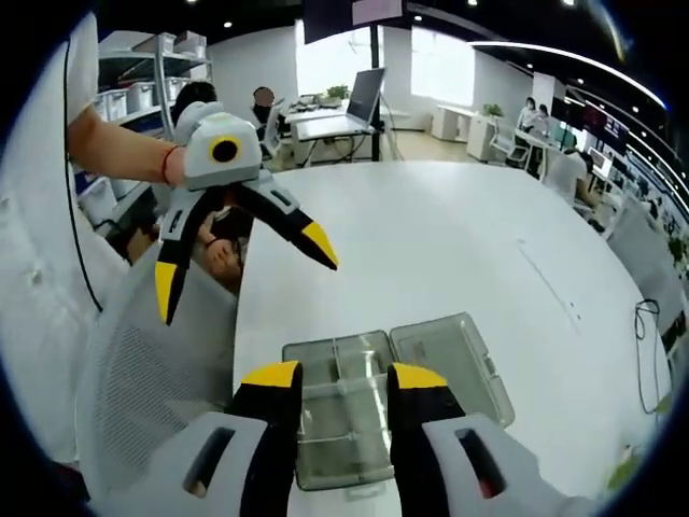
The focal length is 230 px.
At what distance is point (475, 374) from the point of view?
0.209m

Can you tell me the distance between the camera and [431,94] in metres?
3.633

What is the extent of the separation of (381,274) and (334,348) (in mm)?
156

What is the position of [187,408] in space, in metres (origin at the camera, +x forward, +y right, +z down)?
(0.175, -0.182, 0.168)

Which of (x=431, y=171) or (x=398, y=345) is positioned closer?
(x=398, y=345)

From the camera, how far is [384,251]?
0.397 m

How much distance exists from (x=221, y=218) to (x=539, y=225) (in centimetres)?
120.3

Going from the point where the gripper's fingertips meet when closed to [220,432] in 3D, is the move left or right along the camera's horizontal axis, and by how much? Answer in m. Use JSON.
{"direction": "left", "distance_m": 0.044}

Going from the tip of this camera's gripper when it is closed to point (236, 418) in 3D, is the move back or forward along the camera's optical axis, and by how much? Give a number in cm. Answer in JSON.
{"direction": "back", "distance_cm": 6.8}

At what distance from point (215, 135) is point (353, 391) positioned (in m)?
0.281

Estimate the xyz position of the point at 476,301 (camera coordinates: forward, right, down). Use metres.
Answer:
(0.311, 0.205, 0.059)

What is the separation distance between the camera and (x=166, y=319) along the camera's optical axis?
0.124 metres

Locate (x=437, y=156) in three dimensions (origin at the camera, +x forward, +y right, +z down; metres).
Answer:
(3.018, 1.416, -1.636)

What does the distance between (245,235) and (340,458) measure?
101.9cm

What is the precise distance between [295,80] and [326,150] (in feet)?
7.292

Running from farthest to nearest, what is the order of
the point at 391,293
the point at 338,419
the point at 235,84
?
the point at 235,84, the point at 391,293, the point at 338,419

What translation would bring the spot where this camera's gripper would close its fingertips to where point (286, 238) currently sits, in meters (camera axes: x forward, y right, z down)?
(0.082, -0.059, -0.085)

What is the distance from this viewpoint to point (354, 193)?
1.824ft

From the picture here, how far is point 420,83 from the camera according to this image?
3.488 m

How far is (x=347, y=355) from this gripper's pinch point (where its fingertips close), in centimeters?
14.3

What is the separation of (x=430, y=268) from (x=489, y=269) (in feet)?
0.396

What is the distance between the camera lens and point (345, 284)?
345 millimetres

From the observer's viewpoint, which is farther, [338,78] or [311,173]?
[338,78]

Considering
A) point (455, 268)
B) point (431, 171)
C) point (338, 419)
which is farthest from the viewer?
point (431, 171)

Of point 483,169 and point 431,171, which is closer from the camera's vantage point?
point 431,171

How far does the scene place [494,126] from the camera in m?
2.463

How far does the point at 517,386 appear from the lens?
0.204 metres
